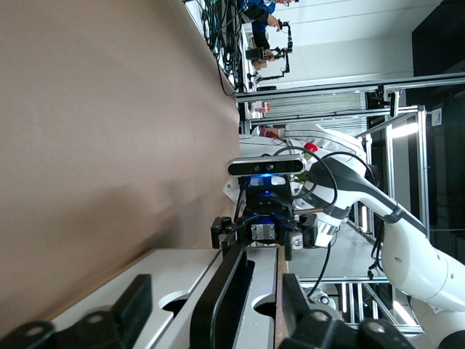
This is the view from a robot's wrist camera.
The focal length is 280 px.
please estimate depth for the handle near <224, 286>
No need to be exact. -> 0.20 m.
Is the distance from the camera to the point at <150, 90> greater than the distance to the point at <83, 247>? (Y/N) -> Y.
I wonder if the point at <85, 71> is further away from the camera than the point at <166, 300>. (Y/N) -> Y.
